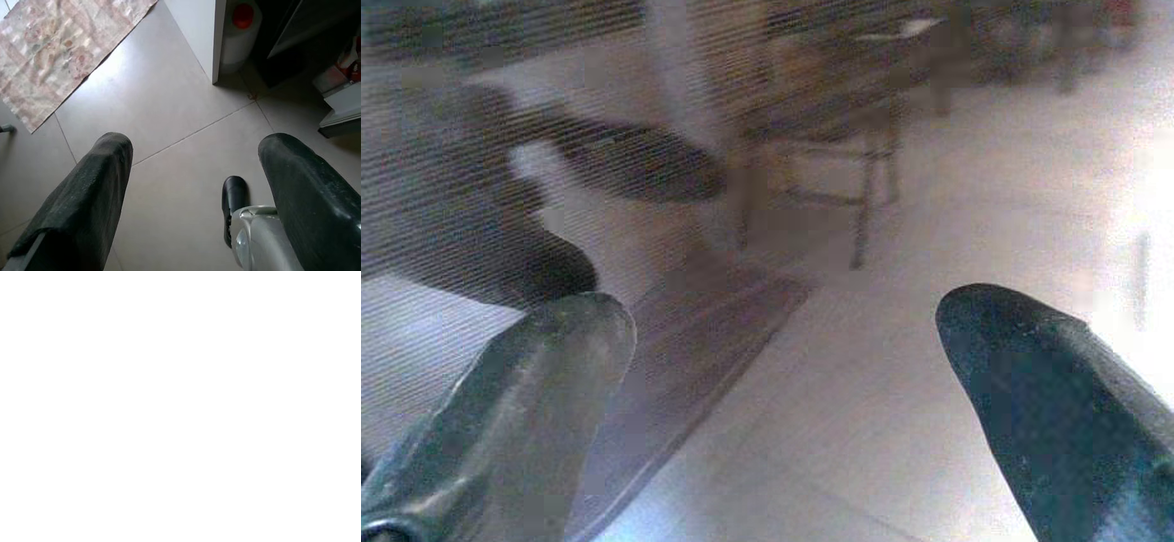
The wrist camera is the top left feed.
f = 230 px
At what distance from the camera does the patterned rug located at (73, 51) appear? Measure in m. 0.753 m
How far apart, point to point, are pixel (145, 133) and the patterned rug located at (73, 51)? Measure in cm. 36.9 cm
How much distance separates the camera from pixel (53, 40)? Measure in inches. 30.2 in
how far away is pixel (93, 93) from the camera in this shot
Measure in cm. 73.7 cm
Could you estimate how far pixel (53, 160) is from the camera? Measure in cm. 74.5 cm
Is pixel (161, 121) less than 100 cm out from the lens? yep
